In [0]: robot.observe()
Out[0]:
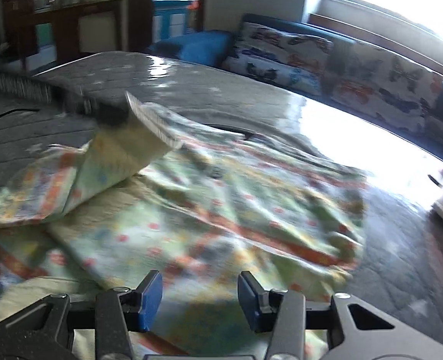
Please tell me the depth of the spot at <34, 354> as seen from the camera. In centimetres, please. 4.5cm.
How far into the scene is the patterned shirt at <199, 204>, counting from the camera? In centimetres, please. 27.6cm.
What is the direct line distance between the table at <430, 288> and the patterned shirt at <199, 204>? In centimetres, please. 25.7cm.
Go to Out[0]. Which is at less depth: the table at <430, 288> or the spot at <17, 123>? The table at <430, 288>.
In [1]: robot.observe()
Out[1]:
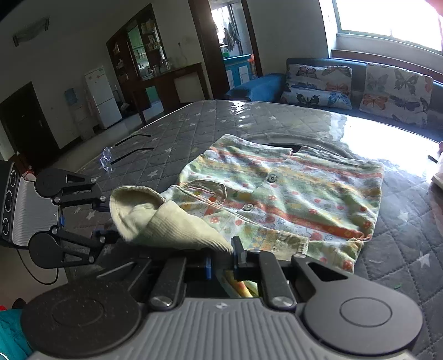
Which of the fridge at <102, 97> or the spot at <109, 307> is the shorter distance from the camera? The spot at <109, 307>.
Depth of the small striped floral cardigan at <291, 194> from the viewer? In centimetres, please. 28.2cm.
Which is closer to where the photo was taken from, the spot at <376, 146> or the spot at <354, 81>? The spot at <376, 146>.
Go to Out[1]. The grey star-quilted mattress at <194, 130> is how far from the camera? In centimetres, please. 56.0cm.
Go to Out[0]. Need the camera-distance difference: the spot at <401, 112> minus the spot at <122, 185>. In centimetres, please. 114.6cm.
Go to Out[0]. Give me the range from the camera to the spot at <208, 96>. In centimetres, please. 49.6cm.
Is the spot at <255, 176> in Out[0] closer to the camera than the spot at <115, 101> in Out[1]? Yes.
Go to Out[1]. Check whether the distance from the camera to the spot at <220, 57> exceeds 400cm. No.
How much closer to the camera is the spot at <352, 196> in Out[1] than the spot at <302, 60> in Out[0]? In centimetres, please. 139.6cm.
